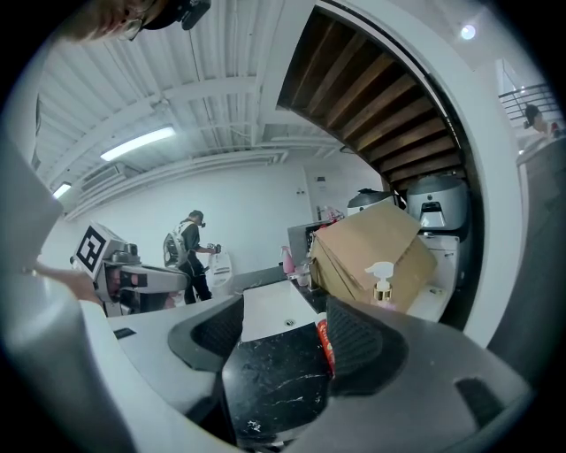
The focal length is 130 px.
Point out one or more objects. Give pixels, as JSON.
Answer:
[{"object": "bottle", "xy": [325, 341]}]

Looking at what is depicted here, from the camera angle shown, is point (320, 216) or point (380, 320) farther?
point (320, 216)

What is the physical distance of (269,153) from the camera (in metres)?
2.32

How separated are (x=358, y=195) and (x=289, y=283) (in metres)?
1.26

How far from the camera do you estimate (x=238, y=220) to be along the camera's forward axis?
253.7 cm

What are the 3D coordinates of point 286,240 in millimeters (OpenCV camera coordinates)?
(52, 268, 2808)

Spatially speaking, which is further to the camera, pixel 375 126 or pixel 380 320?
pixel 375 126

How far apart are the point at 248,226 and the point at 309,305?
2.24 metres

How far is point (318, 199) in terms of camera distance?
10.099 ft

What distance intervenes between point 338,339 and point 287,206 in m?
2.82

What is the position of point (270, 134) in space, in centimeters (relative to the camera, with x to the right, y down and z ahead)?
(-26.3, -171.5, 213.7)

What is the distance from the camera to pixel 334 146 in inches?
100.86

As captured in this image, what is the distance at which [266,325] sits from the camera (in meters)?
0.50

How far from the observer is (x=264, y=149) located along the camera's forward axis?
7.440 ft

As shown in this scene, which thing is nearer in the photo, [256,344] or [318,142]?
[256,344]

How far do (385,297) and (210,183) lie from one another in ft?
9.66

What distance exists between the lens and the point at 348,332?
63 mm

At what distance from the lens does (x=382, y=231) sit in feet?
1.59
